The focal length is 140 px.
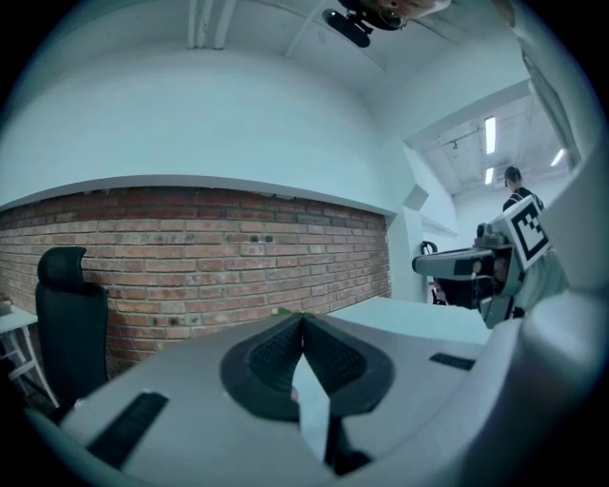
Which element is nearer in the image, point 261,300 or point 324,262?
point 261,300

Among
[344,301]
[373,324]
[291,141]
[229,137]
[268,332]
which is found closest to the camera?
[268,332]

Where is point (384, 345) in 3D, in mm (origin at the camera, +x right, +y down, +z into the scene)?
(41, 53, 59)

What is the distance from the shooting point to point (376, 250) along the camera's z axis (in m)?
1.071

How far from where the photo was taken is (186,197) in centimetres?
51.3

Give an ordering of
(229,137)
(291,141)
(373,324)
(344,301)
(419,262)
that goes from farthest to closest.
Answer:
1. (344,301)
2. (291,141)
3. (373,324)
4. (229,137)
5. (419,262)

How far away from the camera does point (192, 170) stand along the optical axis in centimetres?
42.7

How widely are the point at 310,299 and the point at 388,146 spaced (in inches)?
56.73

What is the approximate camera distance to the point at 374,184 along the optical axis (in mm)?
956

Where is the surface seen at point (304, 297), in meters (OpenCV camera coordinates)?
(-0.001, 0.281, 0.729)

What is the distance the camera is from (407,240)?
1020 millimetres

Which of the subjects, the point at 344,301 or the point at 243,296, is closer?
the point at 243,296

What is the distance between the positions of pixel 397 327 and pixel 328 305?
38.8 cm

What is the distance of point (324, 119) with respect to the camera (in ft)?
2.638

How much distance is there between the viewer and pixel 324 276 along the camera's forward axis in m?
0.804

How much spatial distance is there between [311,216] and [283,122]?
558 millimetres

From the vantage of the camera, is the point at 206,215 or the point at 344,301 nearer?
the point at 206,215

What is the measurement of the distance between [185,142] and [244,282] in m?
0.655

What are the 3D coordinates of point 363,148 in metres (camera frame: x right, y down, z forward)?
(0.461, -0.748, 0.964)

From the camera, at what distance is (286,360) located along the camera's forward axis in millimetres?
81

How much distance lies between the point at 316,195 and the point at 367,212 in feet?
1.839

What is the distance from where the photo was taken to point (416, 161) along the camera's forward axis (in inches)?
41.51

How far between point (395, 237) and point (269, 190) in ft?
3.502
